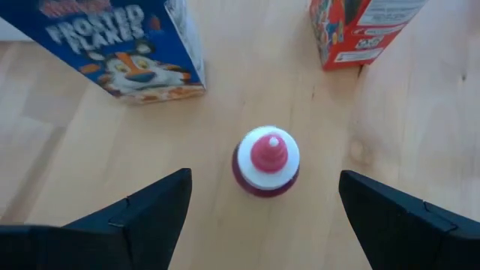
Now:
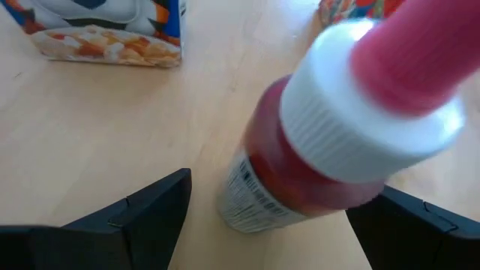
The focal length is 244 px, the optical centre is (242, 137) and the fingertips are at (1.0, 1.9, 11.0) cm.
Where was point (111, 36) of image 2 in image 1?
[160, 90]
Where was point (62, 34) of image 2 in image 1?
[134, 95]
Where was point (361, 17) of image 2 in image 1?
[332, 32]
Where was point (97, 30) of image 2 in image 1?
[151, 89]
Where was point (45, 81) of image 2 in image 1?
[129, 119]
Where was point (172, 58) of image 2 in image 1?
[199, 91]
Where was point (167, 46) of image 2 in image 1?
[194, 87]
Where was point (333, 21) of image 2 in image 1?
[318, 27]
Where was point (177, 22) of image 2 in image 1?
[196, 75]
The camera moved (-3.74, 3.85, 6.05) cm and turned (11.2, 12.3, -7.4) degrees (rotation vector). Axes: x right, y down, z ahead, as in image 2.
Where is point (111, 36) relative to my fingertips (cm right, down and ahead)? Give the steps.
Match in image 1: (160, 90)
Lens distortion: small
With the camera's turn undone = (160, 90) rotated by (-11.2, -12.3, 7.4) degrees = (103, 122)
Disparity in y = 122 - 36 = 86 px
Pixels from centre = 122 - 137 = -15 px
Depth = (focal length * move down - pixels from centre * move ahead) / disparity = (244 * 3.85 - (-15) * 6.05) / 86 = (939.4 - (-90.75)) / 86 = 1030.15 / 86 = 12.0 cm
Right of the camera = (x - centre x) * depth / focal length = (111 - 242) * 12.0 / 244 = -6.4 cm
Down from the camera = (y - centre y) * depth / focal length = (36 - 137) * 12.0 / 244 = -5.0 cm
From the fingertips = (right, down, depth) - fingertips = (-6.4, -5.0, 12.0) - (1.0, 1.9, 11.0) = (-7.4, -6.9, 1.0) cm
Between the fingers? no
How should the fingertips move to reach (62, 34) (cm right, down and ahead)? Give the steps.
Match in image 1: (134, 95)
Lens distortion: small
With the camera's turn undone = (134, 95) rotated by (-11.2, -12.3, 7.4) degrees = (71, 122)
Disparity in y = 122 - 34 = 88 px
Pixels from centre = 122 - 137 = -15 px
Depth = (focal length * move down - pixels from centre * move ahead) / disparity = (244 * 3.85 - (-15) * 6.05) / 88 = (939.4 - (-90.75)) / 88 = 1030.15 / 88 = 11.7 cm
Right of the camera: about -8.8 cm
Down from the camera: about -5.0 cm
From the fingertips = (right, down, depth) - fingertips = (-8.8, -5.0, 11.7) - (1.0, 1.9, 11.0) = (-9.8, -6.9, 0.7) cm
Between the fingers? no
